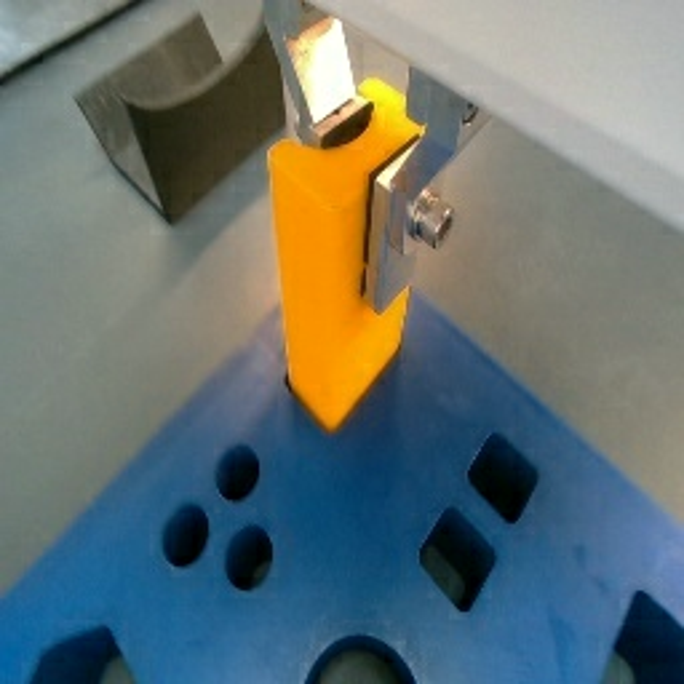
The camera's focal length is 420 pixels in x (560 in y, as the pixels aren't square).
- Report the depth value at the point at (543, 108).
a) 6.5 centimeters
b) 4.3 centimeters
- a
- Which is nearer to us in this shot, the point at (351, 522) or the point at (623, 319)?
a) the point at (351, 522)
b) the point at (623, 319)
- a
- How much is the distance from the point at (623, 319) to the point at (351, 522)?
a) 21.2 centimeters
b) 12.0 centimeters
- a
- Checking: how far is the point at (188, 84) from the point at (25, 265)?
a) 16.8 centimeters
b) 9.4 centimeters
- a
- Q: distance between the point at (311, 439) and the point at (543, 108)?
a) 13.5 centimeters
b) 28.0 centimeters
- a
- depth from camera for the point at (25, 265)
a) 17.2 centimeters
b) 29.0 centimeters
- b
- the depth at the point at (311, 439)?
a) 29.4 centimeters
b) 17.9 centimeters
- b
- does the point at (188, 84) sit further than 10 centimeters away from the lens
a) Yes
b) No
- a
